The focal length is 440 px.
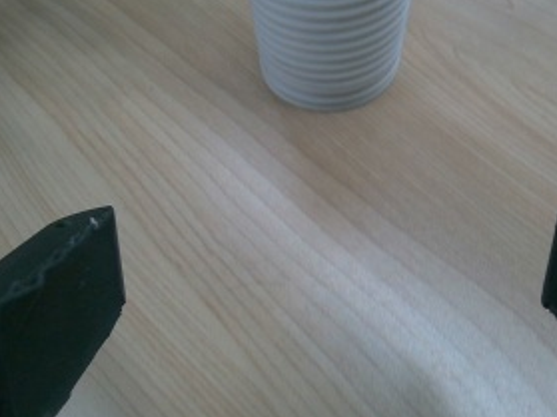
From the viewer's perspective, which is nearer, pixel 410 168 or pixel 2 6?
pixel 410 168

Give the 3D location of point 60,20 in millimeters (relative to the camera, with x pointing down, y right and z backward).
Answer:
(-118, -136, -271)

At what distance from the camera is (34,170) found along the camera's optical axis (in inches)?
8.41

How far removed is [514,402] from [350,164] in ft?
0.357

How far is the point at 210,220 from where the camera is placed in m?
0.189

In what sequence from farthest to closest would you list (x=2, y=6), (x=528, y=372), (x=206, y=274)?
(x=2, y=6), (x=206, y=274), (x=528, y=372)

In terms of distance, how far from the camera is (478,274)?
0.164m

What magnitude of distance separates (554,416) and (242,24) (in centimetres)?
23.5

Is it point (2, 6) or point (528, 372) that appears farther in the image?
point (2, 6)

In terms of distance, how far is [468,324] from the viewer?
0.156 metres

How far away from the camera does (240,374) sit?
15.7cm

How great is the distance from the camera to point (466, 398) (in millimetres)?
145

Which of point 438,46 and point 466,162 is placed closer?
point 466,162

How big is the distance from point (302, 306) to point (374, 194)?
0.057m

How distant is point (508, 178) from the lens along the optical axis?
18.2 centimetres

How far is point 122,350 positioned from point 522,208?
0.167 meters

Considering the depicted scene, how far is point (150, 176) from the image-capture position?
0.669 ft

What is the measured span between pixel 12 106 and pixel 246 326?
18.1 cm

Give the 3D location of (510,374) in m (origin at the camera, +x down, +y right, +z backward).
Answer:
(0.057, 0.079, -0.146)

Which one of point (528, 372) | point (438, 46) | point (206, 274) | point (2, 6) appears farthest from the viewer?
point (2, 6)

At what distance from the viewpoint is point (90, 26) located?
26.5 centimetres

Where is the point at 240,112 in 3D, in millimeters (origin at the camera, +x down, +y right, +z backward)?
(-48, -19, -217)
